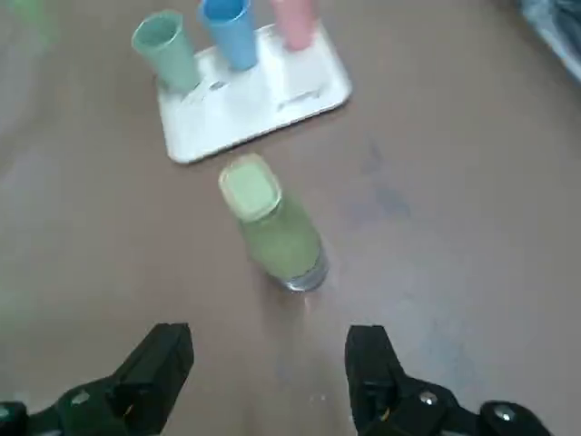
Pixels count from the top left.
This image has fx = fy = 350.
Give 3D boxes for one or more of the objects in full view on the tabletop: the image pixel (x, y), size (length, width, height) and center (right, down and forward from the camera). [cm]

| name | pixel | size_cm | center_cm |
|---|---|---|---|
| green bottle | [279, 234] | [6.3, 5.7, 23.0] | [0.0, 2.6, 35.5] |

